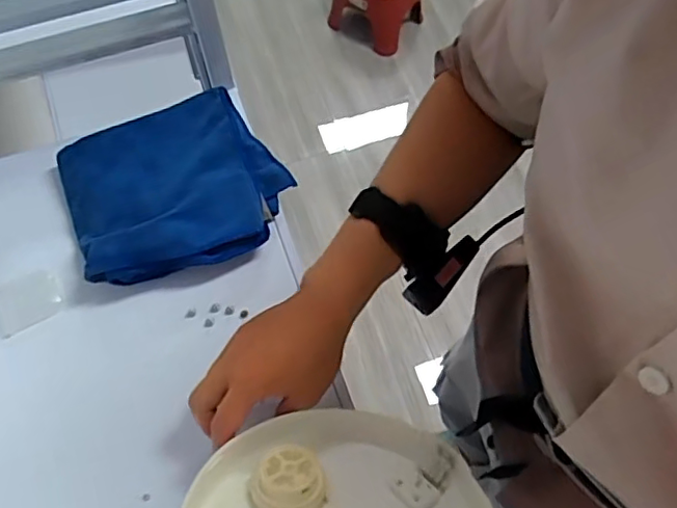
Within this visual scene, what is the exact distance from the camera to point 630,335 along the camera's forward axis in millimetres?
326

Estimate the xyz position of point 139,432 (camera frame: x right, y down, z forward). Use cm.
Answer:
(-17.3, 15.5, 53.6)

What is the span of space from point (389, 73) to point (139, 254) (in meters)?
1.492

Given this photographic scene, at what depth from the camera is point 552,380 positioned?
356 mm

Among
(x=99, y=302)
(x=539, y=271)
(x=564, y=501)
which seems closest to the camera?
(x=539, y=271)

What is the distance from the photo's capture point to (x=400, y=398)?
4.672ft

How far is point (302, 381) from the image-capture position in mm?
470

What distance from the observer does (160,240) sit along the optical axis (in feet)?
1.835

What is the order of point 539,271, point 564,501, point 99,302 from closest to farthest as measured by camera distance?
1. point 539,271
2. point 564,501
3. point 99,302

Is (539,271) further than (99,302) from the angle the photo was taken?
No

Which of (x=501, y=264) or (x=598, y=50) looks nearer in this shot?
(x=598, y=50)

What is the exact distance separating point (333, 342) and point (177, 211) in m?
0.206

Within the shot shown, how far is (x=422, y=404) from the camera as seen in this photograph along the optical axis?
1.470m

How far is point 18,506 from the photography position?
0.502 metres

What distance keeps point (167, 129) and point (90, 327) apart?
0.210 m

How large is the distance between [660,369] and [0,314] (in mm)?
546

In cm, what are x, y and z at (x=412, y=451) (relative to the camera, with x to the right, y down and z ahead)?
(5.7, 15.1, 47.6)

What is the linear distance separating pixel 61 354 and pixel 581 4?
0.504 metres

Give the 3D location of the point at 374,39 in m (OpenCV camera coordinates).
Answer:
(0.112, -0.669, 1.945)

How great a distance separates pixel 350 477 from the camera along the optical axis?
17.92 inches

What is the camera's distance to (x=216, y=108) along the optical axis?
0.636 m

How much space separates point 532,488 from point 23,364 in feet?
1.519
